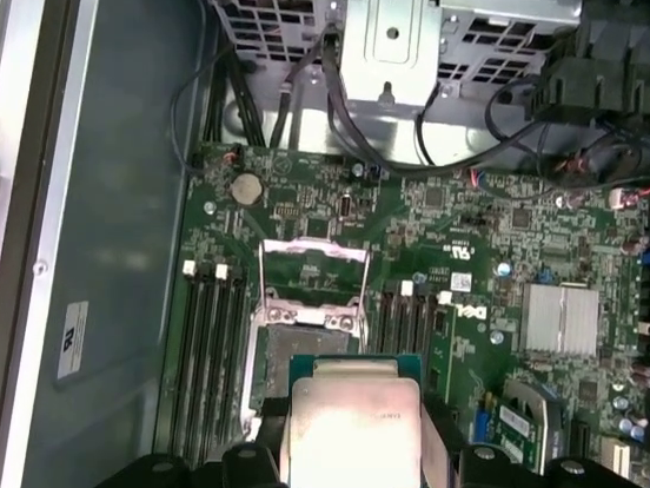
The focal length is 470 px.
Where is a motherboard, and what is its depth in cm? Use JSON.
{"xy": [313, 252], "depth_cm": 30.5}
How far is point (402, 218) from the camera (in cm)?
30.7
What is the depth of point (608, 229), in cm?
30.4
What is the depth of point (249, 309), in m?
0.301
